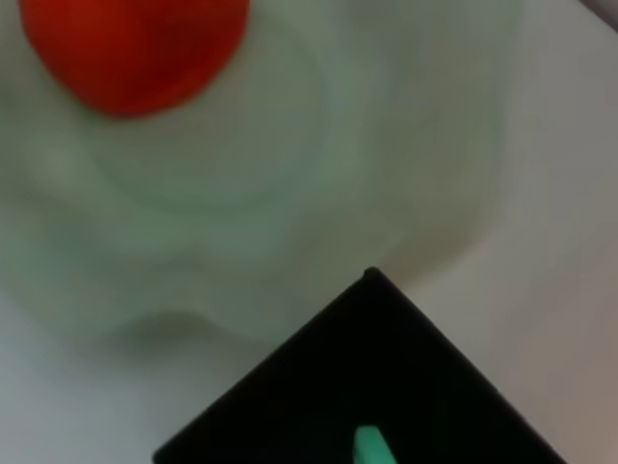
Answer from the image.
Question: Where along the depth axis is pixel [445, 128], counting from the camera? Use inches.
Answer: 15.6 inches

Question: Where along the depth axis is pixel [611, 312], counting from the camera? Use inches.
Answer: 15.1 inches

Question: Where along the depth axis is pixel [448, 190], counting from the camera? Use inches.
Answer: 15.6 inches

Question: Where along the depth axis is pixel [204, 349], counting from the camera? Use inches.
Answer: 14.4 inches

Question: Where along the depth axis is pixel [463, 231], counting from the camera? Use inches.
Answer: 15.3 inches

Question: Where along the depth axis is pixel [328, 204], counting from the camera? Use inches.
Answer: 15.3 inches

